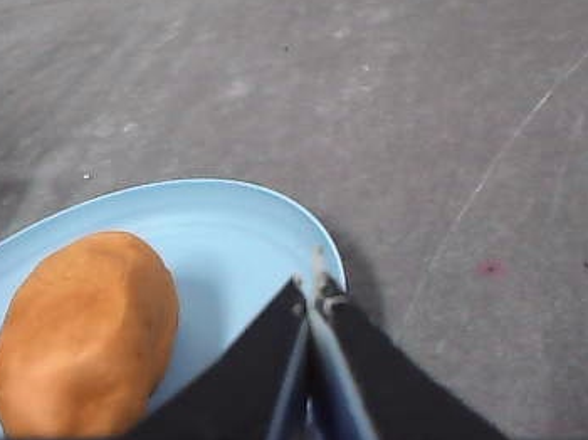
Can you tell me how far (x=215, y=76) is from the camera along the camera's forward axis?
0.52 metres

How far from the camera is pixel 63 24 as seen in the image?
2.247 ft

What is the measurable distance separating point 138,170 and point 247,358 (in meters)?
0.35

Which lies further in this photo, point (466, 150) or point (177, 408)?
point (466, 150)

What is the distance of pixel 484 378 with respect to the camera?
0.27 m

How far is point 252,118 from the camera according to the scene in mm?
455

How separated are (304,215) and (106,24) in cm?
40.8

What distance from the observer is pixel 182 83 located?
521 millimetres

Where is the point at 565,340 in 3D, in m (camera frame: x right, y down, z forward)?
(0.095, 0.042, 0.270)

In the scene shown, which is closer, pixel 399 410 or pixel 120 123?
pixel 399 410

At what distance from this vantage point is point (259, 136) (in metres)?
0.44

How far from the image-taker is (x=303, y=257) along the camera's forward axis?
32.5 cm

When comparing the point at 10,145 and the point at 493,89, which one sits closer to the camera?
the point at 493,89

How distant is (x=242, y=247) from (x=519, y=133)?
0.485 ft

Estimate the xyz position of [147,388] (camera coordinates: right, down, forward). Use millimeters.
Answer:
(-51, 58, 272)

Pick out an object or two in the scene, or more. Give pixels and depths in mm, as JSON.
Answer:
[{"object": "potato", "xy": [84, 336], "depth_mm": 255}, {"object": "plate", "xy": [215, 227], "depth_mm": 362}]

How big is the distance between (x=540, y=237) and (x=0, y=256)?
0.804 feet

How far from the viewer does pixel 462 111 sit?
40.1 cm
